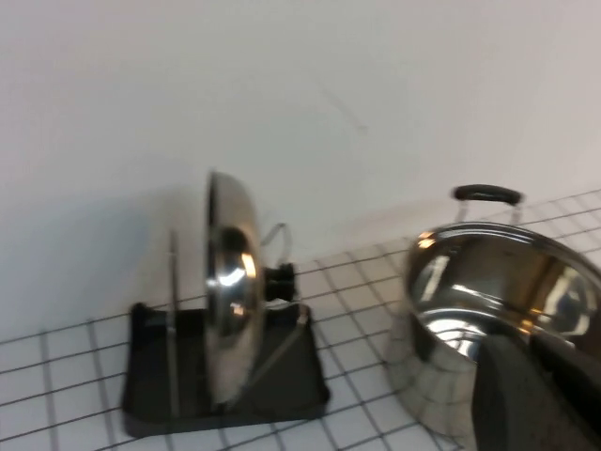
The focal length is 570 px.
Where would the lid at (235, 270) be in the camera's coordinate system (x right, y up, z forward)? Give x, y, z in cm. -> [-4.3, -2.6, 39.9]
